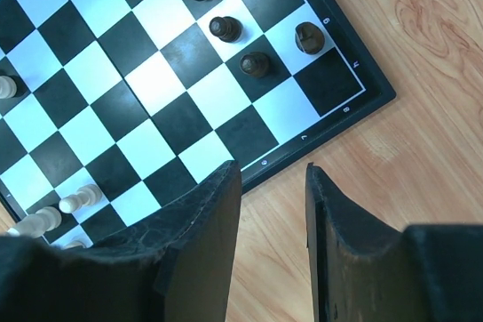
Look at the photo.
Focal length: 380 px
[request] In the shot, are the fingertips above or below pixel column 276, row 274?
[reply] Above.
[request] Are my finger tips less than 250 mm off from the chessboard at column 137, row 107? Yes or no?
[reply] Yes.
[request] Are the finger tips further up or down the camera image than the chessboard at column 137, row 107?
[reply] Down.
